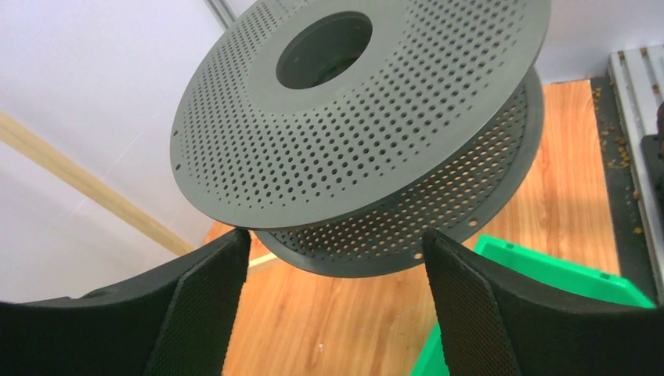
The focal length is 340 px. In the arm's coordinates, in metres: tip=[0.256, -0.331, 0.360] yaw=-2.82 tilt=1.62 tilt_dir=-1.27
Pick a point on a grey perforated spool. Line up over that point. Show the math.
Grey perforated spool: pixel (365, 246)
Where the gripper would land: (336, 233)
Offset right in the image ≈ 0.003 m
Offset up in the image ≈ 0.009 m (as if seen from straight overhead; perspective puts the point's pixel below the landing spot)
Image right, in the arm's axes = (cos(yaw), sin(yaw)) = (cos(-2.82), sin(-2.82)) = (-0.949, -0.316)
Image up, in the arm's axes = (-sin(yaw), cos(yaw)) = (0.316, -0.949)
Move = offset right × image right + offset up × image up = 0.003 × (-0.949, -0.316) + 0.009 × (0.316, -0.949) = (0.000, -0.009) m
Target = tip + move = (0.256, -0.331) + (0.000, -0.009) = (0.256, -0.340) m
Length of the move = √(0.000² + (-0.009)²) = 0.009 m
Lined up before moving (within 0.02 m)? 0.009 < 0.02, so yes
